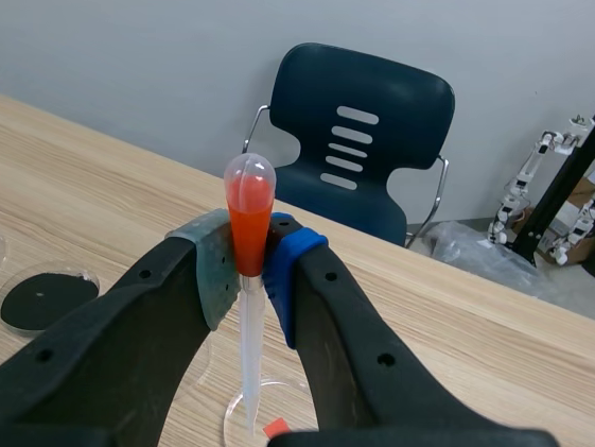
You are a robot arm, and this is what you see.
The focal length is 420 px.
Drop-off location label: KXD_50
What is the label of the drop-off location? The drop-off location is labelled KXD_50.
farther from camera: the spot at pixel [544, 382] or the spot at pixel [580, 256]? the spot at pixel [580, 256]
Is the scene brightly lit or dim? The scene is evenly and fairly brightly lit.
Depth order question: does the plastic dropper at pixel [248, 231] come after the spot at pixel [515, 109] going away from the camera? no
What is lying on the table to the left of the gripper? A round, clear dish with something black in it is on the table to the left of the gripper.
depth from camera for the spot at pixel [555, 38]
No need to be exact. around 4 ft
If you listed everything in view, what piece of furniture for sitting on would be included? Chair
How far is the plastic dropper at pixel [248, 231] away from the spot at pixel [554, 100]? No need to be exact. around 5 ft
